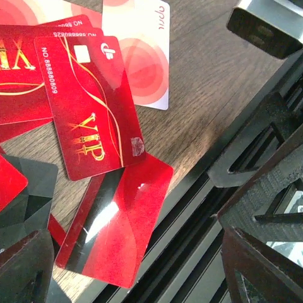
[INFO] est. distance the white-and-red card at x=140, y=57 to the red VIP card at x=90, y=107 (centimeters): 5.6
[INFO] the spot at x=96, y=248 ↔ the spot at x=107, y=232 distance (centimeters): 1.2
[INFO] the white-and-red card at x=140, y=57 distance from viewpoint (centimeters): 17.5
[INFO] camera proximity the spot at x=275, y=178 vs the spot at x=205, y=265: spot at x=275, y=178
[INFO] sensor-to-red VIP card at x=90, y=107 distance (centimeters): 15.0
[INFO] the spot at x=243, y=14 to the spot at x=189, y=131 dist (centimeters): 8.5
[INFO] the spot at x=22, y=25 depth from viewpoint (centimeters): 13.5
